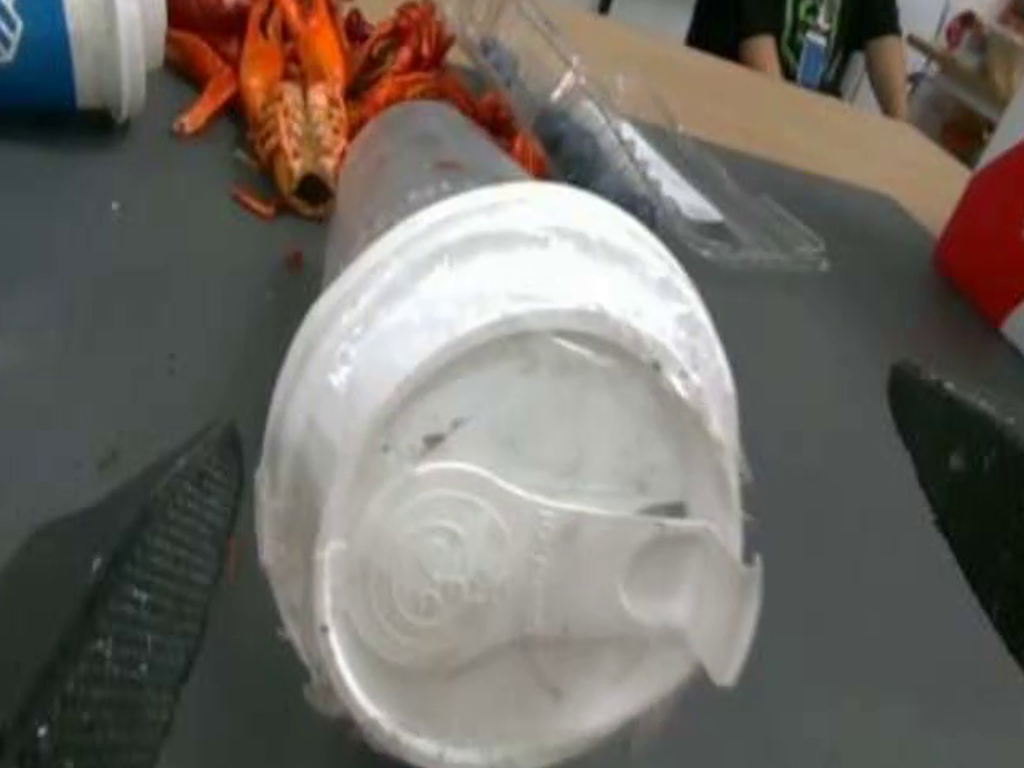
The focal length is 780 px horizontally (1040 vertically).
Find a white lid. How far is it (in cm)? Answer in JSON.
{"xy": [504, 455], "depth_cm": 11.9}
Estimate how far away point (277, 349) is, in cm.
22.9
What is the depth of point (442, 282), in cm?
11.3
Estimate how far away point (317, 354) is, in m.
0.119
